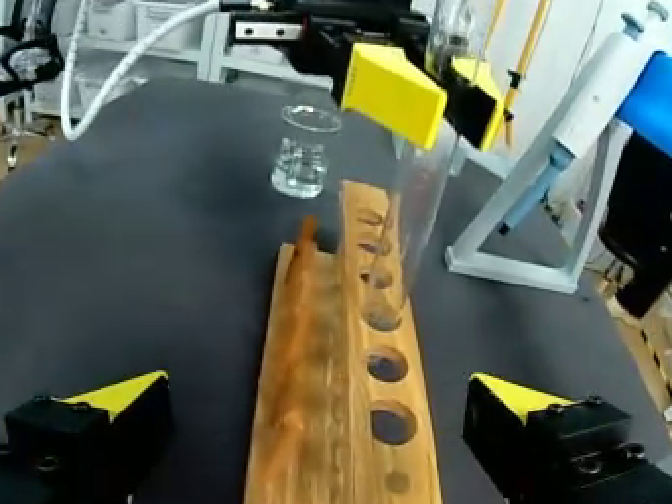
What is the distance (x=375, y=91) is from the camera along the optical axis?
0.444ft

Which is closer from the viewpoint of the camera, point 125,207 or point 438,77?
point 438,77

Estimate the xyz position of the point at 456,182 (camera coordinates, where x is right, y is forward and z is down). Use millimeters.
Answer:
(174, 579, -100)

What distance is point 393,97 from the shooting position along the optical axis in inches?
5.16

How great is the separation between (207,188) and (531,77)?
235.6cm

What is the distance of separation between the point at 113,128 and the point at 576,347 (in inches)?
23.42

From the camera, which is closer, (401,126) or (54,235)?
(401,126)

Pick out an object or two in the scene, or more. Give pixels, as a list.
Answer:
- beaker (306, 146)

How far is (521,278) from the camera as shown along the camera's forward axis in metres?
0.40

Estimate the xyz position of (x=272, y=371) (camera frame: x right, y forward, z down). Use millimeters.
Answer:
(-38, 246, 73)

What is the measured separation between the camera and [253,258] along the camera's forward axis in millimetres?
344

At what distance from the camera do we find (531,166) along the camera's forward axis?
0.34 metres

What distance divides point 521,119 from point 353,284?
2493 mm

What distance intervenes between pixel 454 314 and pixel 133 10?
2.00m

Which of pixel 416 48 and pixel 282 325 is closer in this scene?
pixel 416 48

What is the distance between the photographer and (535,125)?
229.4 cm

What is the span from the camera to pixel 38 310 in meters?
0.24

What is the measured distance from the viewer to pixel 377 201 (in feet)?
0.96
